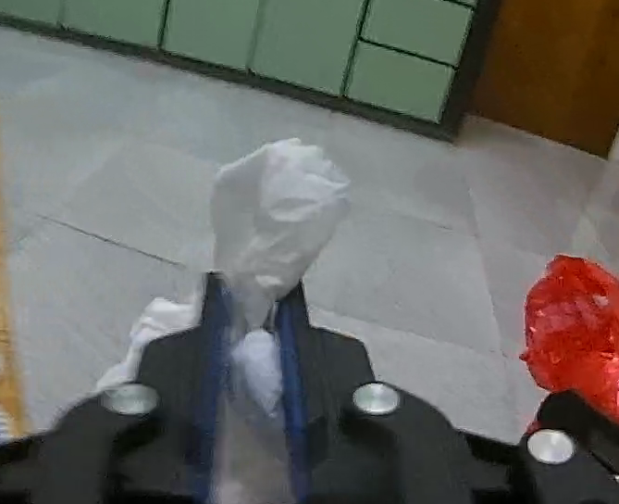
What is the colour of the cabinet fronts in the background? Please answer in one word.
Green
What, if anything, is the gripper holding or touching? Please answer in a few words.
A crumpled white bag-like item
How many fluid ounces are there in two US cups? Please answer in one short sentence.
There are 16 US fluid ounces in two US cups.
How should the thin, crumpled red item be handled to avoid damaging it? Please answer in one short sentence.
It should be grasped gently by a gathered fold so that the thin material does not tear.
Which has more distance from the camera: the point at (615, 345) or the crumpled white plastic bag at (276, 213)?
Between the point at (615, 345) and the crumpled white plastic bag at (276, 213), the one that lies farther from the camera is the point at (615, 345).
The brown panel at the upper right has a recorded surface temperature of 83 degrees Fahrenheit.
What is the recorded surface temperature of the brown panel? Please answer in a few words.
83 degrees Fahrenheit
